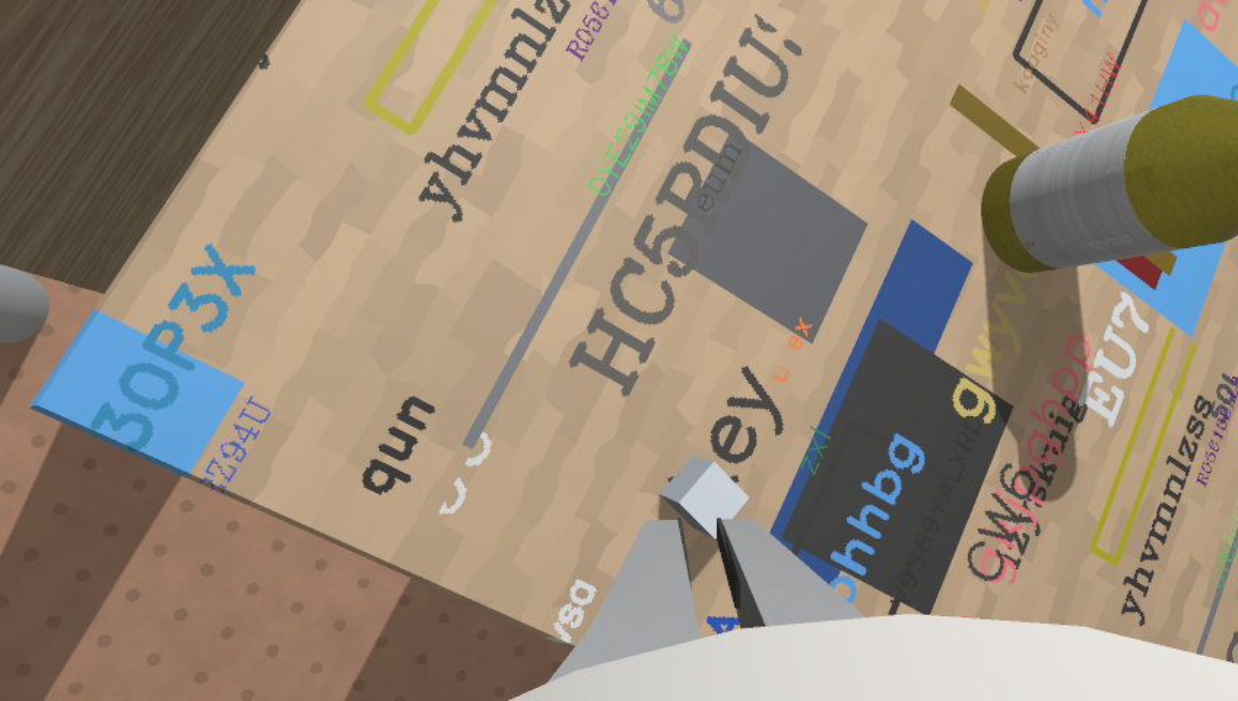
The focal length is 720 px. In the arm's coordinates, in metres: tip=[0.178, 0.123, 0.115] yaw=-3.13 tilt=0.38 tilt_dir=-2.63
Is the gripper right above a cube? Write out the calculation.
Cube: at (704, 495)
Going straight down, the gripper lands at: (553, 456)
Gap right in the image ≈ 0.048 m
Gap up in the image ≈ -0.014 m
Image right, in the arm's axes = (cos(yaw), sin(yaw)) = (cos(-3.13), sin(-3.13)) = (-1.000, -0.012)
Image up, in the arm's axes = (-sin(yaw), cos(yaw)) = (0.012, -1.000)
Move = gap right × image right + gap up × image up = 0.048 × (-1.000, -0.012) + (-0.014) × (0.012, -1.000) = (-0.048, 0.013) m
Goal = tip + move = (0.178, 0.123) + (-0.048, 0.013) = (0.130, 0.136) m
Distance to move = √((-0.048)² + 0.013²) = 0.050 m
Lined up (within 0.02 m)? 0.050 ≥ 0.02, so no
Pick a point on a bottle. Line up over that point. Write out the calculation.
Bottle: at (1120, 190)
Going straight down, the gripper lands at: (553, 456)
Gap right in the image ≈ 0.187 m
Gap up in the image ≈ 0.088 m
Image right, in the arm's axes = (cos(yaw), sin(yaw)) = (cos(-3.13), sin(-3.13)) = (-1.000, -0.012)
Image up, in the arm's axes = (-sin(yaw), cos(yaw)) = (0.012, -1.000)
Move = gap right × image right + gap up × image up = 0.187 × (-1.000, -0.012) + 0.088 × (0.012, -1.000) = (-0.186, -0.090) m
Goal = tip + move = (0.178, 0.123) + (-0.186, -0.090) = (-0.008, 0.033) m
Distance to move = √((-0.186)² + (-0.090)²) = 0.207 m
Already lined up (within 0.02 m)? 0.207 ≥ 0.02, so no
